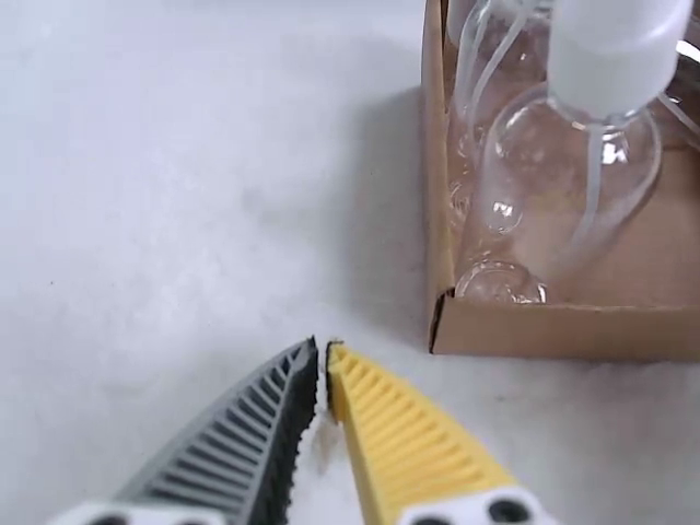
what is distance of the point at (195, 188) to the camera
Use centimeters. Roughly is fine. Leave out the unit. 20
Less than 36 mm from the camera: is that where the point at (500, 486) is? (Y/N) N
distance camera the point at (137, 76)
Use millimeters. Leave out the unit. 225
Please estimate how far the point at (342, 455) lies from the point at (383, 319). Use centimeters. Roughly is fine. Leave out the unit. 5
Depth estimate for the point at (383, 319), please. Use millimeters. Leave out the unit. 176
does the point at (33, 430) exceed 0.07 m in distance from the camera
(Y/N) Y
